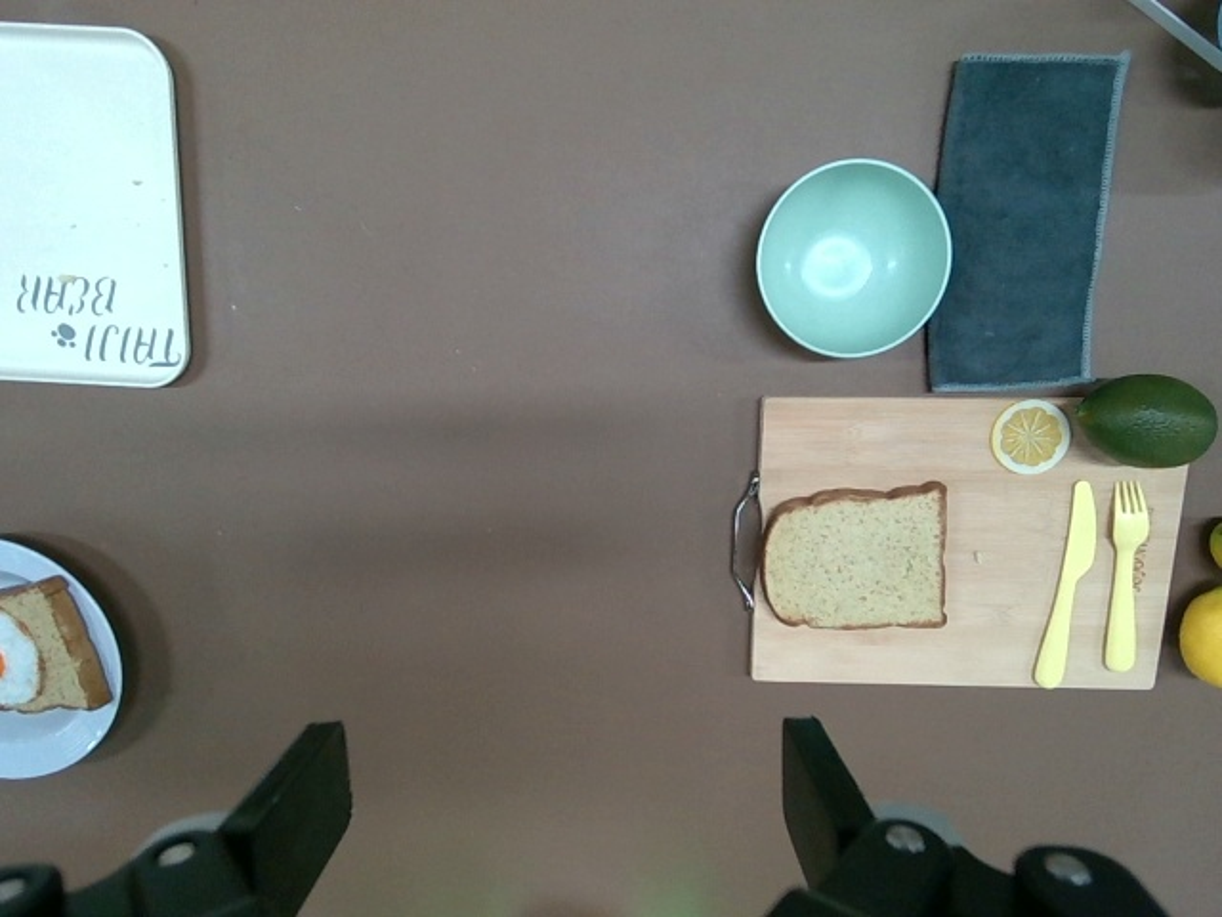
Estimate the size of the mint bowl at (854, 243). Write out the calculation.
Actual size ≈ 13.4 cm
Edges: (854, 159), (854, 356)
Size in the image = 356 - 159 = 197 px
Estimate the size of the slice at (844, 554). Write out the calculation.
Actual size ≈ 14.0 cm
Edges: (762, 554), (942, 554)
Size in the image = 942 - 762 = 180 px
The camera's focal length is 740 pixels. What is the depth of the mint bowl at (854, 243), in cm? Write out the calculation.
Depth = focal length × actual size / size in the image = 740 × 13.4 / 197 = 50.3 cm
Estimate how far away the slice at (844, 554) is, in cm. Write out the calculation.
Depth = focal length × actual size / size in the image = 740 × 14.0 / 180 = 57.6 cm
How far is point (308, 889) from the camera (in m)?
0.13
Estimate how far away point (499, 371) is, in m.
0.58
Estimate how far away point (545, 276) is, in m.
0.57
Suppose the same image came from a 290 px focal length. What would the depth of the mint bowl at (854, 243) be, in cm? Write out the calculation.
Depth = focal length × actual size / size in the image = 290 × 13.4 / 197 = 19.7 cm
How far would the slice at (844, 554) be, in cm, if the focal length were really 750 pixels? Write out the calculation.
Depth = focal length × actual size / size in the image = 750 × 14.0 / 180 = 58.3 cm
